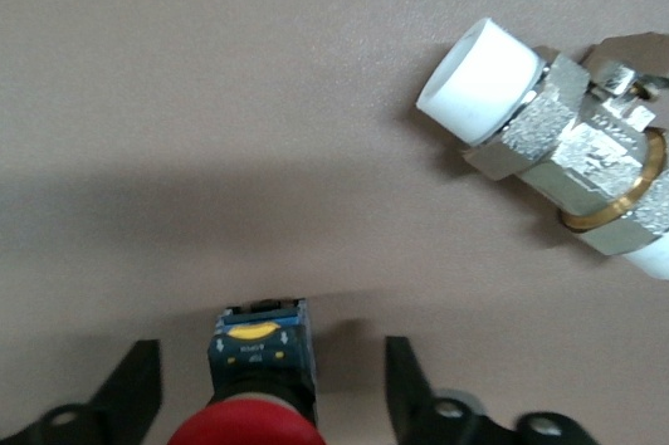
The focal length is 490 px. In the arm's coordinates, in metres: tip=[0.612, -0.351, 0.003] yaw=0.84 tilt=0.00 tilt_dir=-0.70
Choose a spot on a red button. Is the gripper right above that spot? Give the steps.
Red button: at (244, 440)
Going straight down, the gripper lands at: (275, 342)
Error right in the picture ≈ -0.002 m
Error up in the picture ≈ 0.013 m, after correcting for the viewing angle (in raw pixels, the point is below the landing spot)
Picture right, in the arm's axes = (cos(yaw), sin(yaw)) = (cos(0.84), sin(0.84)) = (0.667, 0.745)
Picture up, in the arm's axes = (-sin(yaw), cos(yaw)) = (-0.745, 0.667)
Move = error right * picture right + error up * picture up = -0.002 * (0.667, 0.745) + 0.013 * (-0.745, 0.667) = (-0.011, 0.007) m
Target = tip + move = (0.612, -0.351) + (-0.011, 0.007) = (0.601, -0.344) m
Distance to move = sqrt((-0.011)^2 + 0.007^2) = 0.013 m
Lined up (within 0.02 m)? 0.013 < 0.02, so yes
